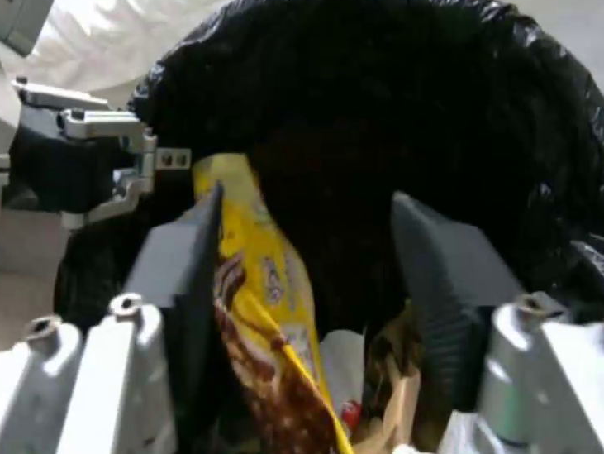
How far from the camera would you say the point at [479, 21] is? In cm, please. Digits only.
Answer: 18.0
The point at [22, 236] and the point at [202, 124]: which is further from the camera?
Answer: point at [22, 236]
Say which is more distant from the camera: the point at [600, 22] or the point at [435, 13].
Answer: point at [600, 22]
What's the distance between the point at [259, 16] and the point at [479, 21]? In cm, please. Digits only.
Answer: 10.6
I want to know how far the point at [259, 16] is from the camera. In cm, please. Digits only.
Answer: 21.2
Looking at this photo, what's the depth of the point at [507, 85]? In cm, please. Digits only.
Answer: 18.6
